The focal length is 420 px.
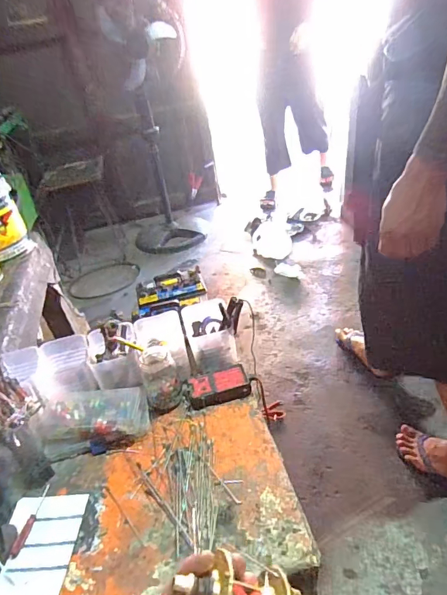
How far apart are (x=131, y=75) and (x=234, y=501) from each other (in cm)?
185.8

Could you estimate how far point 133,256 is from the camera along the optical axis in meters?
2.288

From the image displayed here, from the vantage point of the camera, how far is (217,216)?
8.214ft

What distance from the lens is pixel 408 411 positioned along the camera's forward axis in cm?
123.3

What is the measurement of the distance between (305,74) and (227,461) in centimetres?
218.7

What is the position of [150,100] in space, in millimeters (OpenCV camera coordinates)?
(-344, -933, 1978)

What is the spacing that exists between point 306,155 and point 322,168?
0.588 feet

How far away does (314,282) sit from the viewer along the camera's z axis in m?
1.850

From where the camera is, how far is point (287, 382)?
1.388 m

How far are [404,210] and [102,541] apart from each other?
639mm

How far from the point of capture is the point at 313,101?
232.1 centimetres

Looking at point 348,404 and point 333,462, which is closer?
point 333,462

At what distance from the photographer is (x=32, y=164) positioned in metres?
2.017

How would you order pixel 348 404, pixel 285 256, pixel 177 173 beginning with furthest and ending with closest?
pixel 177 173
pixel 285 256
pixel 348 404

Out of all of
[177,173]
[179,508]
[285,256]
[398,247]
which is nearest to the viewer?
[179,508]

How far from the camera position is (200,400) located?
724mm

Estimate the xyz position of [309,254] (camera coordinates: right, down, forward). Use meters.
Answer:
(0.411, -0.207, 2.020)

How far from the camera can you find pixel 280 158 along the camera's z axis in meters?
2.536

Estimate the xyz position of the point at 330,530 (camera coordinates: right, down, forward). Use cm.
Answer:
(25.3, 54.9, 100.1)

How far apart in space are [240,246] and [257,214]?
1.202ft

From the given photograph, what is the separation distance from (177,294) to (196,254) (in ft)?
2.386

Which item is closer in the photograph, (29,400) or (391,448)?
(29,400)

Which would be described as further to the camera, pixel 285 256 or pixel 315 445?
pixel 285 256
